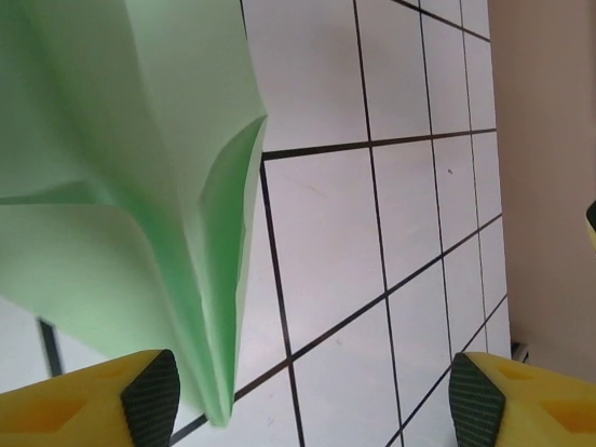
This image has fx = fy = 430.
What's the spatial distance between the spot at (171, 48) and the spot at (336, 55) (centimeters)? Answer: My estimate is 11.2 centimeters.
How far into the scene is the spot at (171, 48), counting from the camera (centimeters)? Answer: Approximately 16.1 centimeters.
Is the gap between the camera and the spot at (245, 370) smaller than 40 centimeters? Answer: Yes.
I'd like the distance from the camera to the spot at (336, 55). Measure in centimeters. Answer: Roughly 24.3 centimeters.
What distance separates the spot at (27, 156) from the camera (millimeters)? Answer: About 125 millimeters from the camera.
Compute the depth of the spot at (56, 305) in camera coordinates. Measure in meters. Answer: Its depth is about 0.131 meters.
